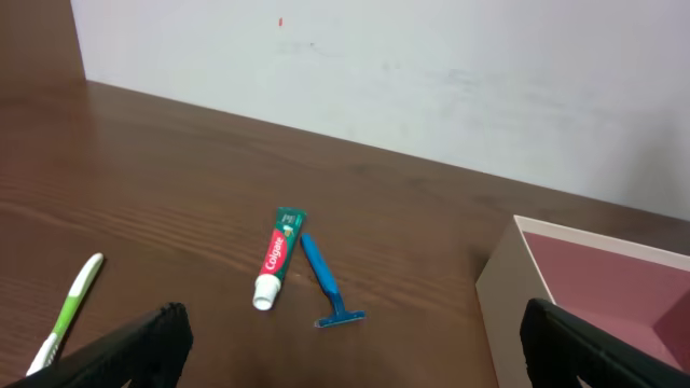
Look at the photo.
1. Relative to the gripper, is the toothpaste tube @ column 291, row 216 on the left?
yes
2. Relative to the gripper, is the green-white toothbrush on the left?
yes
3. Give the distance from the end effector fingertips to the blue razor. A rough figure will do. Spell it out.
twenty-one centimetres
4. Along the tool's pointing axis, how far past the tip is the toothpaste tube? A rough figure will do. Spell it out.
twenty-seven centimetres
